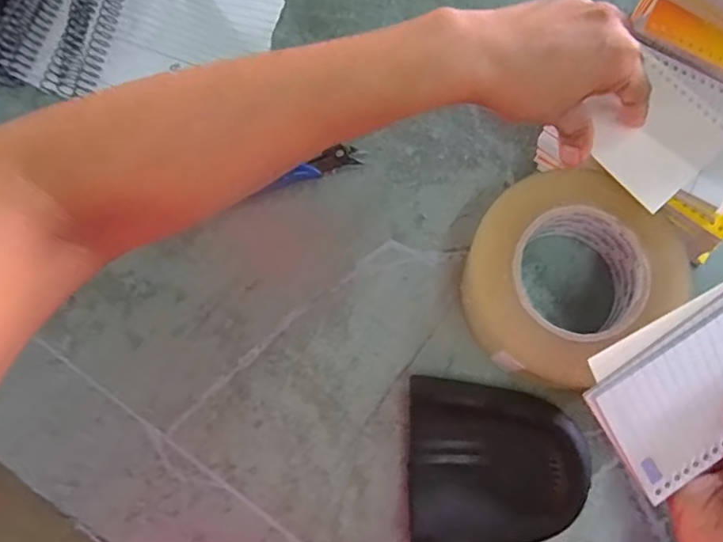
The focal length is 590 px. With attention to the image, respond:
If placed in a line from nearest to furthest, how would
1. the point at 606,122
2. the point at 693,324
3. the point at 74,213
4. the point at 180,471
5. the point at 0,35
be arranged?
the point at 74,213 < the point at 693,324 < the point at 606,122 < the point at 180,471 < the point at 0,35

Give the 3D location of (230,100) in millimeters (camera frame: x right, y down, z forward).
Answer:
(-53, -70, 247)

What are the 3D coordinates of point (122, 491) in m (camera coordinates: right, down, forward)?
(-0.141, 0.132, 0.376)

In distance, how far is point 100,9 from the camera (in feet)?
1.477

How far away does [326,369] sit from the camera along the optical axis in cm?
38.2

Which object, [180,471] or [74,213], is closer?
[74,213]

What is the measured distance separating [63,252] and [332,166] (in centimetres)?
20.4

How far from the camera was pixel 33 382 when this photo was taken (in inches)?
15.58

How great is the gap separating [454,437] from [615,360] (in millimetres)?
112

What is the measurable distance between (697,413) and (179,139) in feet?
0.915

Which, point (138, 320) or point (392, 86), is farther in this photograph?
point (138, 320)

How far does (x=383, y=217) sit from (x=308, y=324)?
88 mm

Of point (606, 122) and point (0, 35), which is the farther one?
point (0, 35)

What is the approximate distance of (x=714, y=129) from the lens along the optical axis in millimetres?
337

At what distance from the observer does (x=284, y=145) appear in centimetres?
25.8

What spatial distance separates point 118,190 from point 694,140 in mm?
316

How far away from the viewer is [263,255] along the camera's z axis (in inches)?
15.82

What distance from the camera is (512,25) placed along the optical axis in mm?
265

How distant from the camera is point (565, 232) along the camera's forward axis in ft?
1.255

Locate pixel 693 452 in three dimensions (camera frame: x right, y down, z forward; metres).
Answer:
(0.175, 0.096, 0.295)

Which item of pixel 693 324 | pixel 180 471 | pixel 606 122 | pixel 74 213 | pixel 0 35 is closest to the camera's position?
pixel 74 213

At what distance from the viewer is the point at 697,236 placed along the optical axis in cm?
34.6

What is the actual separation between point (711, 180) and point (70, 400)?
1.361 feet
